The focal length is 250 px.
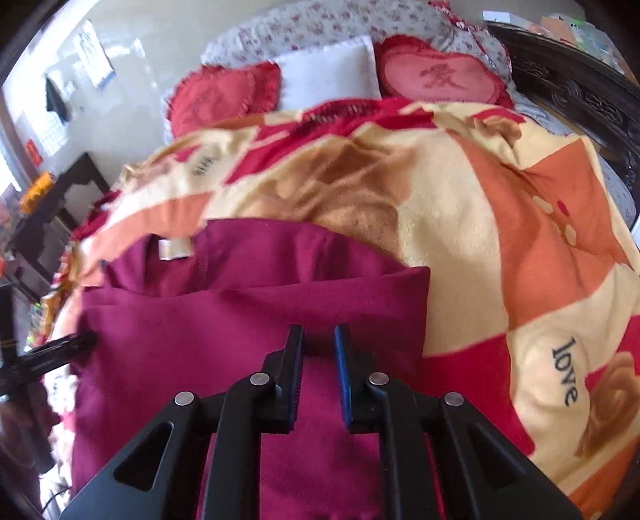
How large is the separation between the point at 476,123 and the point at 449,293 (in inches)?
12.54

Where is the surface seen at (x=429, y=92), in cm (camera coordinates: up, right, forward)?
(47.0, 29.2, 48.6)

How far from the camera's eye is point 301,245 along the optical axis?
0.539 ft

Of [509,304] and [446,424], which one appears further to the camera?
[509,304]

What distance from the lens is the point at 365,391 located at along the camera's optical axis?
0.240ft

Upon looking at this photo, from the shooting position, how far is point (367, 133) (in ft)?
0.746

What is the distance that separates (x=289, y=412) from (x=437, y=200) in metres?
0.184

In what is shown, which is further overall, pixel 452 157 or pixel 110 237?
pixel 110 237

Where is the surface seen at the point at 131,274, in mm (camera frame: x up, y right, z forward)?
(-7, -215, 219)

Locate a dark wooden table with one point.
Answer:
[52,211]

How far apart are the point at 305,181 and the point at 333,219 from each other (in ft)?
0.178

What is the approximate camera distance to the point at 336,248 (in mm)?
157

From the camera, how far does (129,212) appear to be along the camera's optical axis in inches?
11.79

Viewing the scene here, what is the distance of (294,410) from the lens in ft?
0.221

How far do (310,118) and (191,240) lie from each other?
9.97 inches

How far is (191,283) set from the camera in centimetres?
19.1

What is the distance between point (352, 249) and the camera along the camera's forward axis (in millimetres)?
157

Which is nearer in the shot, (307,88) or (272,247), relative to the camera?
(272,247)
